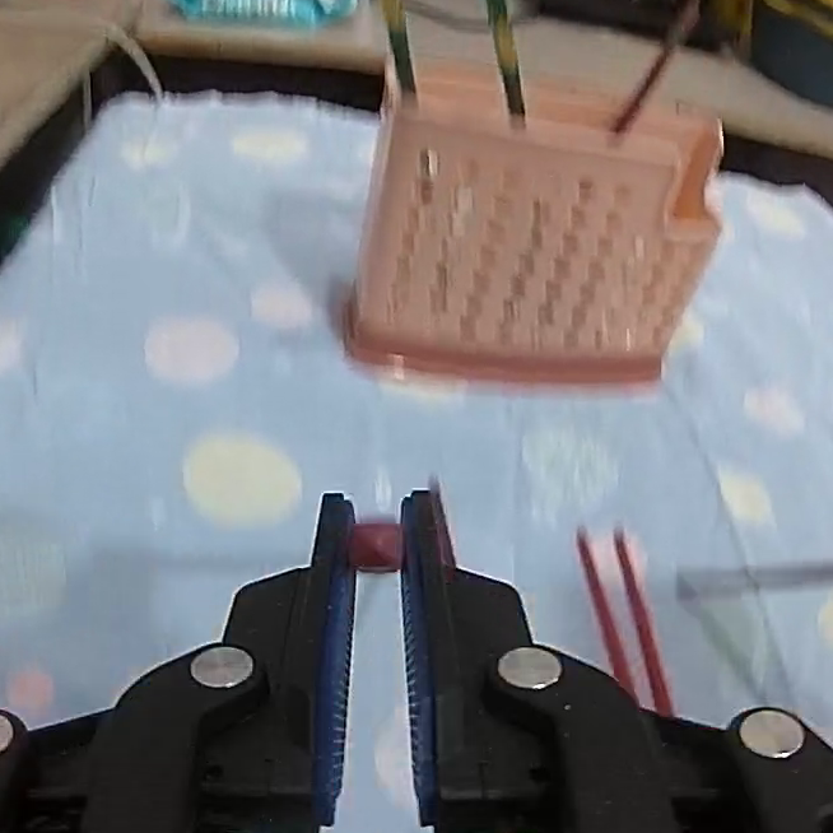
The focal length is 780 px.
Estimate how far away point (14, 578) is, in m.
0.287
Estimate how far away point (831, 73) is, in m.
0.829
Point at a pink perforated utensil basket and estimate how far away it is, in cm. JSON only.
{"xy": [548, 251], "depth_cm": 37.5}
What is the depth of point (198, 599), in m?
0.297
